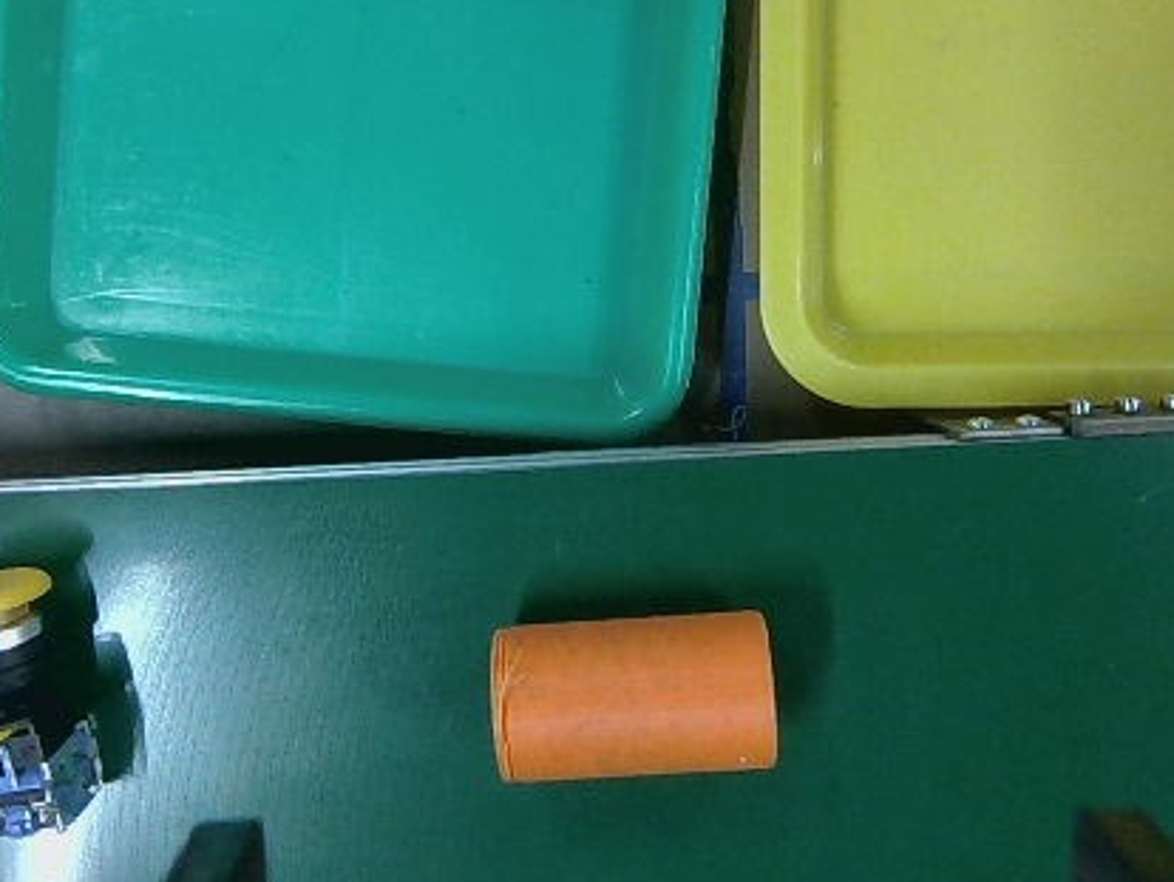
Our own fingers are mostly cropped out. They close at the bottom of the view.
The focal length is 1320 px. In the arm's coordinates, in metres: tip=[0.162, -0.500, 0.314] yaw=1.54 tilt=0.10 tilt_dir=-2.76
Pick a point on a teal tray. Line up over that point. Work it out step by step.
Teal tray: at (350, 7)
Spot straight below the gripper: (637, 540)
Offset right in the picture ≈ -0.097 m
Offset up in the picture ≈ 0.181 m
Picture right, in the arm's axes = (cos(yaw), sin(yaw)) = (cos(1.54), sin(1.54)) = (0.031, 1.000)
Picture up, in the arm's axes = (-sin(yaw), cos(yaw)) = (-1.000, 0.031)
Move = offset right * picture right + offset up * picture up = -0.097 * (0.031, 1.000) + 0.181 * (-1.000, 0.031) = (-0.184, -0.091) m
Goal = tip + move = (0.162, -0.500) + (-0.184, -0.091) = (-0.022, -0.591) m
Length of the move = sqrt((-0.184)^2 + (-0.091)^2) = 0.205 m
Lined up before the move (within 0.02 m)? 0.205 >= 0.02, so no
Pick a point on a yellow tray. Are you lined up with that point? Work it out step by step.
Yellow tray: at (1113, 63)
Spot straight below the gripper: (637, 540)
Offset right in the picture ≈ 0.168 m
Offset up in the picture ≈ 0.153 m
Picture right, in the arm's axes = (cos(yaw), sin(yaw)) = (cos(1.54), sin(1.54)) = (0.031, 1.000)
Picture up, in the arm's axes = (-sin(yaw), cos(yaw)) = (-1.000, 0.031)
Move = offset right * picture right + offset up * picture up = 0.168 * (0.031, 1.000) + 0.153 * (-1.000, 0.031) = (-0.148, 0.173) m
Goal = tip + move = (0.162, -0.500) + (-0.148, 0.173) = (0.014, -0.327) m
Length of the move = sqrt((-0.148)^2 + 0.173^2) = 0.228 m
Lined up (within 0.02 m)? 0.228 >= 0.02, so no
